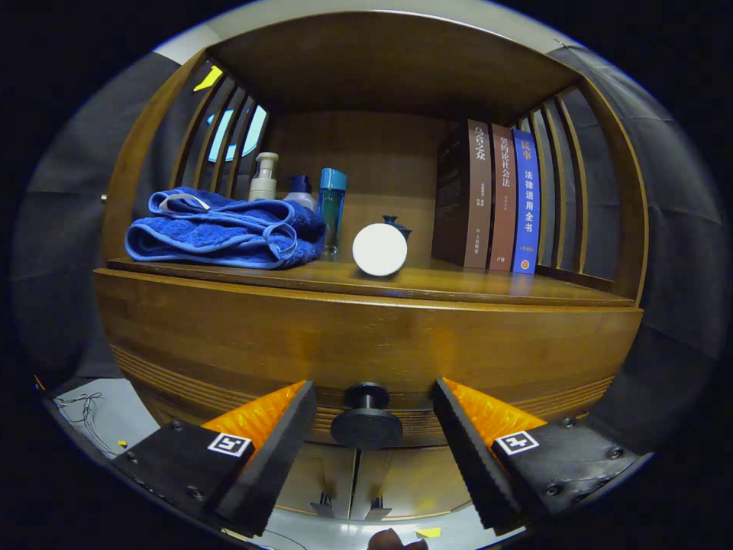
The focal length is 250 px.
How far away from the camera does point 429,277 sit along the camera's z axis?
0.646 ft

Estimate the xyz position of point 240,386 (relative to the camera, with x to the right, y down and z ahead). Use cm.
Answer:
(-8.8, 8.8, 14.1)

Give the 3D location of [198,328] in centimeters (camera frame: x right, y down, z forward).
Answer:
(-11.4, 3.9, 13.7)

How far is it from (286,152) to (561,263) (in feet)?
1.826

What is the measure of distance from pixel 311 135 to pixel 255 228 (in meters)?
0.403

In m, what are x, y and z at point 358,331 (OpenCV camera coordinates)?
(-0.005, 0.035, 0.134)

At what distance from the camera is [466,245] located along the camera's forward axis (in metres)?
0.325

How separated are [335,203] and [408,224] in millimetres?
185

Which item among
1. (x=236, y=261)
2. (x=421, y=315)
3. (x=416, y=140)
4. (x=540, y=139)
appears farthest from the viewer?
(x=416, y=140)

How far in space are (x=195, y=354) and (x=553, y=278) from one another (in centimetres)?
41.3

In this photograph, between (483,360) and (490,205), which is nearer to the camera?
(483,360)

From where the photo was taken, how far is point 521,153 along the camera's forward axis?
0.286 m

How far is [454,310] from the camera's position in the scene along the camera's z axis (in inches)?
5.18

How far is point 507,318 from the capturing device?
0.132m

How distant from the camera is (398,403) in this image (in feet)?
0.460

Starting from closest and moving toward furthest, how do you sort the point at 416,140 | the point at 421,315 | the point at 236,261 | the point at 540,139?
the point at 421,315 → the point at 236,261 → the point at 540,139 → the point at 416,140

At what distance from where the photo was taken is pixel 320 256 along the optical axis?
301 mm

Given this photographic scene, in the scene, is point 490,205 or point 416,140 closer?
point 490,205

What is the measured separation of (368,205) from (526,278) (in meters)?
0.330

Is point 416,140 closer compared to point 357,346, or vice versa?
point 357,346

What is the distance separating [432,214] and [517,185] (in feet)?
0.651

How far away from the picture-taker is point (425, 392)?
139 mm

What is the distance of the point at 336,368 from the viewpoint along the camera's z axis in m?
0.138
